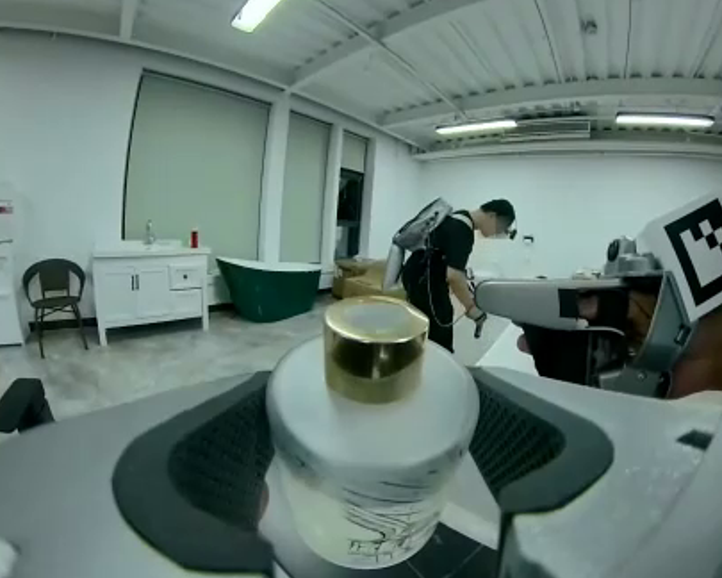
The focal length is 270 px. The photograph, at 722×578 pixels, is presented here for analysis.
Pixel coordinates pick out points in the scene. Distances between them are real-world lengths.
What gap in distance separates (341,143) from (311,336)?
2909 mm

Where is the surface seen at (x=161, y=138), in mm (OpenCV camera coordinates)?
(-2120, -1479, 2167)

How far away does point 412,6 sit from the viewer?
140.9 centimetres

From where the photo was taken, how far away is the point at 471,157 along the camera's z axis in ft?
14.765

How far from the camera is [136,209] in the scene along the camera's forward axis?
2.211 m

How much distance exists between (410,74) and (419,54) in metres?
0.425

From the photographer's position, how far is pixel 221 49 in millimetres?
1967

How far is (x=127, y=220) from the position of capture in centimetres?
217.4

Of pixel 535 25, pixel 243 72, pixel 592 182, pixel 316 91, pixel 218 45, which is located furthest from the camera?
pixel 592 182

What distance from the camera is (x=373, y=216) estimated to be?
15.135ft

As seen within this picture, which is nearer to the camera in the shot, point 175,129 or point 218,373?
point 218,373

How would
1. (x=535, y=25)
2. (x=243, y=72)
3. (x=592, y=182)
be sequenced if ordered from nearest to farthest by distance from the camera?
(x=535, y=25) → (x=243, y=72) → (x=592, y=182)

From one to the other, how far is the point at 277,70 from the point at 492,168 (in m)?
3.948

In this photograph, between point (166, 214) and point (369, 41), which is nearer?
point (369, 41)

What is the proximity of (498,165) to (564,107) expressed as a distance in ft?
5.425

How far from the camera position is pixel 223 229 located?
2981mm

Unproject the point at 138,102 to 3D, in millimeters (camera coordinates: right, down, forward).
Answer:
(-2303, -1761, 1864)

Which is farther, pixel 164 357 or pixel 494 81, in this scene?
pixel 494 81

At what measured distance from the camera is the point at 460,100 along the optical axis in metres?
2.919

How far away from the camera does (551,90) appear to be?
2.157 meters

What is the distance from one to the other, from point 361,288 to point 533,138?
3469mm

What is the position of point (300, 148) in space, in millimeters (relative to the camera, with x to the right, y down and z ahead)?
(-882, -1953, 3423)

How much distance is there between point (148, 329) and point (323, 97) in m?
3.428
